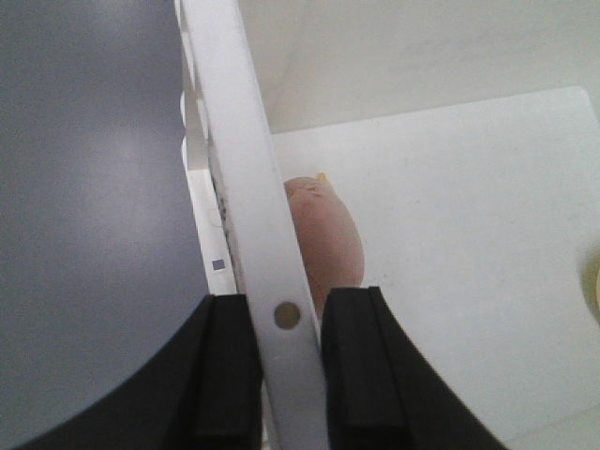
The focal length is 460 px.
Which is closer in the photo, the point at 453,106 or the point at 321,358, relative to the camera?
the point at 321,358

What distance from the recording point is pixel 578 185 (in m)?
0.419

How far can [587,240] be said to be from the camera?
1.332ft

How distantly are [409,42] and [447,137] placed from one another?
0.137 meters

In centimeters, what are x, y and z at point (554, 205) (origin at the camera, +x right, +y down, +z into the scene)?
(23.2, 0.1, 40.9)

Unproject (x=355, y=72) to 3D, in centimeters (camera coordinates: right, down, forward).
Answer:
(4.4, -8.7, 30.5)

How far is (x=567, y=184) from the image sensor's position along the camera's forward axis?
1.368 ft

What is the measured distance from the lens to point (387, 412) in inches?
2.86

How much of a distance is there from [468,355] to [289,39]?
271 mm

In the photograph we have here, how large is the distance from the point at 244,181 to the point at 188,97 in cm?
16.8

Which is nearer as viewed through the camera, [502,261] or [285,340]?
[285,340]

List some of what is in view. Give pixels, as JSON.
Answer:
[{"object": "pale pink-beige soft toy", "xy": [328, 235]}]

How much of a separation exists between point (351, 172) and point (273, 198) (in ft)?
0.904

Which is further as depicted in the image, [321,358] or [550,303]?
[550,303]

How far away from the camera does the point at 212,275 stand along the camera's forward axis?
0.360 metres

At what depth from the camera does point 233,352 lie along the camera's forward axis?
0.091 metres

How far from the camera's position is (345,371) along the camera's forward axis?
81 millimetres

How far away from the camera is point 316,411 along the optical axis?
0.320ft
